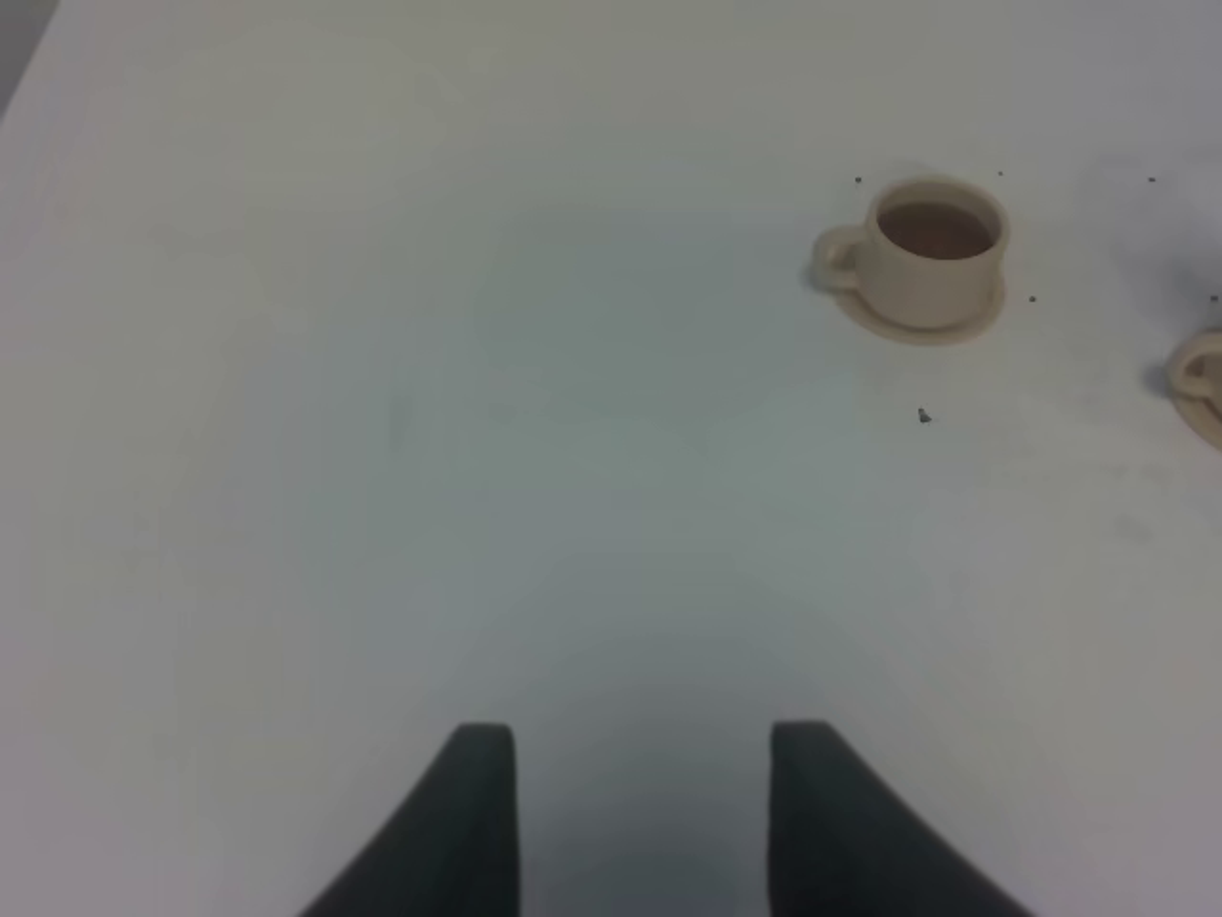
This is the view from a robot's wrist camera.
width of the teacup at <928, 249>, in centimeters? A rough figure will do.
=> 7cm
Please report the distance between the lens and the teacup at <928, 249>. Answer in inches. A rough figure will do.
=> 19in
